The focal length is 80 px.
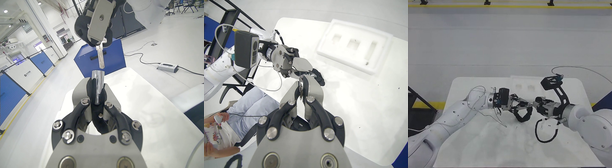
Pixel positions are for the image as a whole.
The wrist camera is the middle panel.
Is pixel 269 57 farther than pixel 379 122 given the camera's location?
No

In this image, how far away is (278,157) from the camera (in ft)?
0.150

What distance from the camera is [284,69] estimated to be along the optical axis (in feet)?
0.715

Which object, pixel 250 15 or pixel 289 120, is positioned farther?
pixel 250 15

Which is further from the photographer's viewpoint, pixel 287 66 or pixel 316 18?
pixel 316 18

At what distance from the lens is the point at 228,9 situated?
71.2cm

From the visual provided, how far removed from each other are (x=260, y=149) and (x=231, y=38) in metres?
2.470

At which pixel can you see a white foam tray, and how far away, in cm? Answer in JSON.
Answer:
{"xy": [355, 47], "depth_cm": 35.8}

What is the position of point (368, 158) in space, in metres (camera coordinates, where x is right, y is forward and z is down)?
(0.321, 0.311, 0.367)

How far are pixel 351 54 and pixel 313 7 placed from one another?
1414 millimetres

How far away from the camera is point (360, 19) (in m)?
0.917

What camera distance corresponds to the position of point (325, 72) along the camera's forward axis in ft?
1.413

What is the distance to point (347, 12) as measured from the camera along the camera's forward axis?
3.247 ft

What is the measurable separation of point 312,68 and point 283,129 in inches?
6.42

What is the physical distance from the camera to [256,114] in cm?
63.2

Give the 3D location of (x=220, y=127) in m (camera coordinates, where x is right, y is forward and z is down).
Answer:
(-0.690, 0.587, 0.387)

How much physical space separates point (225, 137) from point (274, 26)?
182.3 centimetres

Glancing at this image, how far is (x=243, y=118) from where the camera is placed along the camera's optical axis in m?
0.649
